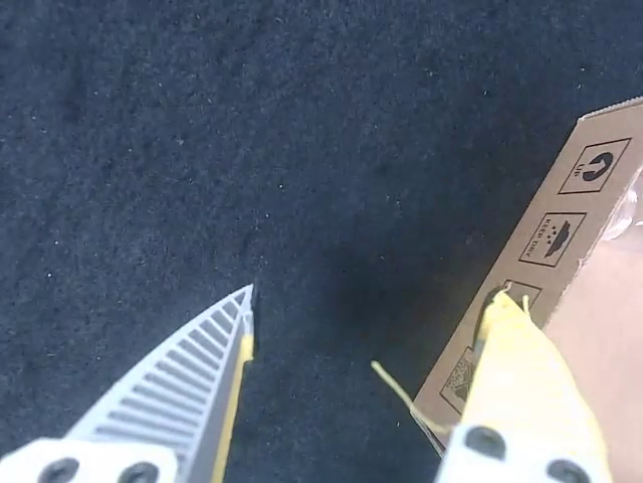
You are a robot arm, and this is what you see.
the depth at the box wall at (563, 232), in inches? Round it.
6 in.
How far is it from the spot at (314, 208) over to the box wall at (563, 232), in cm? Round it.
I'd say 9 cm.
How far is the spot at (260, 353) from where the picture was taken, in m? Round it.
Looks like 0.18 m.
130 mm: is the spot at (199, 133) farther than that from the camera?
Yes.
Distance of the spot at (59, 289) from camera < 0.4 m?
Yes.
